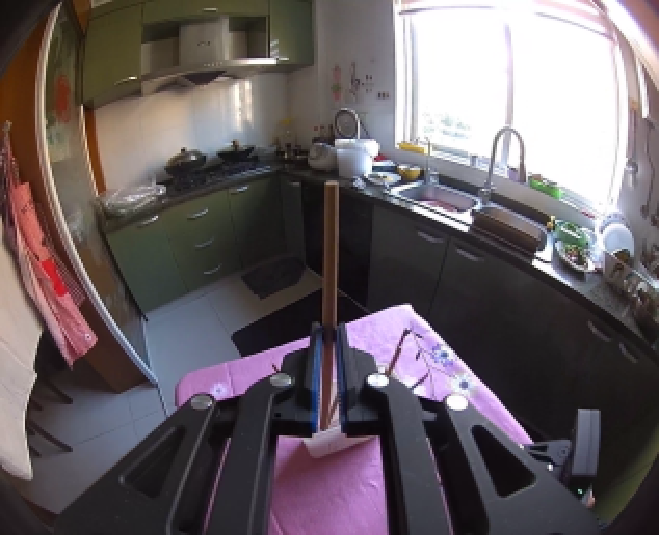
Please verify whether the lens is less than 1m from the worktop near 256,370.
Yes.

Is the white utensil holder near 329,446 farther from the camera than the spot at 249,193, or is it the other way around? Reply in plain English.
The farther one is the spot at 249,193.

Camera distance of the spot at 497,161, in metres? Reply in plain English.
The camera is 1.09m from the spot at 497,161.

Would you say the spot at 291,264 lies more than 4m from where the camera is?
No.

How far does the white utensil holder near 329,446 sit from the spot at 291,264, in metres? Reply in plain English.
approx 1.81m

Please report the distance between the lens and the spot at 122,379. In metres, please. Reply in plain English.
Roughly 0.99m from the viewpoint.

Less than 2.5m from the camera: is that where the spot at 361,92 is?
Yes.

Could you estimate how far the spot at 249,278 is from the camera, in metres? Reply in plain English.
1.94m or so.

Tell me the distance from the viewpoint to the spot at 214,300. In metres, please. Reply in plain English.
Depth: 1.76m.

